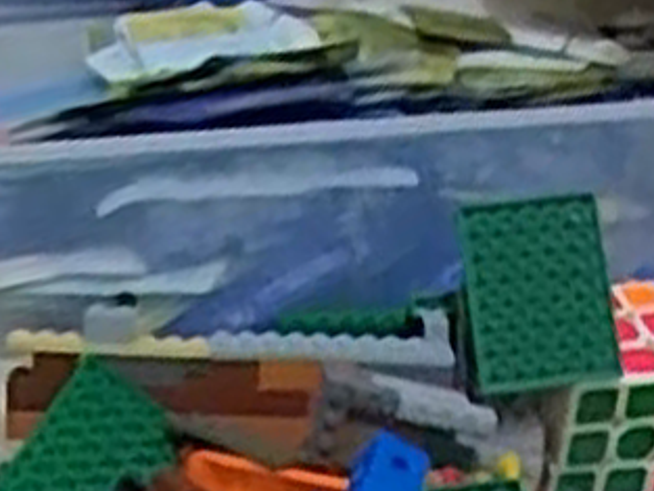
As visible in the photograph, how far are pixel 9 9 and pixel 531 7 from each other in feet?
0.984

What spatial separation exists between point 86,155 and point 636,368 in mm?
238

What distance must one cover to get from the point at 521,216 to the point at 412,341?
56 millimetres

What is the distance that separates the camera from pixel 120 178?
24.78 inches

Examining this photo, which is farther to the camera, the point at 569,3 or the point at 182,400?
the point at 569,3

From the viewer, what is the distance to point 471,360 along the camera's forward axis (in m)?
0.543

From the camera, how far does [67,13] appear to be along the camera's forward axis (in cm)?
92.0

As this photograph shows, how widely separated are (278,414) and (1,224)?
0.175 m

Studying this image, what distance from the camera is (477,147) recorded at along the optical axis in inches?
23.51

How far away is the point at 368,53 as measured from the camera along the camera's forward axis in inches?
32.03

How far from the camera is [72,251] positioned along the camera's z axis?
63.5cm

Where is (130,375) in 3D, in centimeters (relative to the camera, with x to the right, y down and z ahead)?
(-6.3, 4.2, 53.4)

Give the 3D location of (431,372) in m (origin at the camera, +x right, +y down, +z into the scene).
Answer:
(0.035, 0.043, 0.552)

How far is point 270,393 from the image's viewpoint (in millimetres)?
545

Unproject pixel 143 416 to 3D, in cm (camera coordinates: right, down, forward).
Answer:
(-5.9, 5.5, 53.3)

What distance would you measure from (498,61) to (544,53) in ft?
0.086

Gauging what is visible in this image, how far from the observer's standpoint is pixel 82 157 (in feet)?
2.141

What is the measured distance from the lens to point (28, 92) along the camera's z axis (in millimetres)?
840

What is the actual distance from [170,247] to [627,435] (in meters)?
0.183
